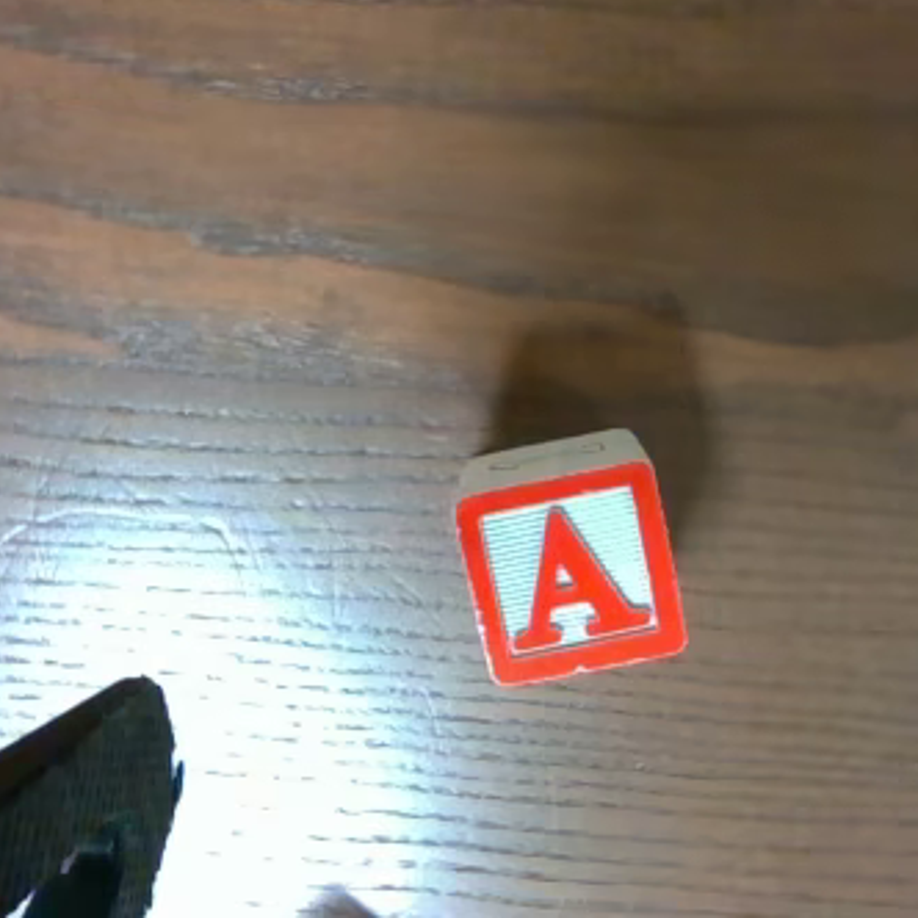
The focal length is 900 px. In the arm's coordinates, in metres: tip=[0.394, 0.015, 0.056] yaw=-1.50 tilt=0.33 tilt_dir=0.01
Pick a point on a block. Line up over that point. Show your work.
Block: at (559, 501)
Where the gripper would land: (531, 632)
Offset right in the image ≈ 0.003 m
Offset up in the image ≈ 0.020 m
Image right, in the arm's axes = (cos(yaw), sin(yaw)) = (cos(-1.50), sin(-1.50)) = (0.071, -0.997)
Image up, in the arm's axes = (-sin(yaw), cos(yaw)) = (0.997, 0.071)
Move = offset right * image right + offset up * image up = 0.003 * (0.071, -0.997) + 0.020 * (0.997, 0.071) = (0.020, -0.002) m
Goal = tip + move = (0.394, 0.015) + (0.020, -0.002) = (0.414, 0.013) m
Length of the move = sqrt(0.020^2 + (-0.002)^2) = 0.02010 m
Lined up to begin with (within 0.02 m)? 0.02010 >= 0.02, so no
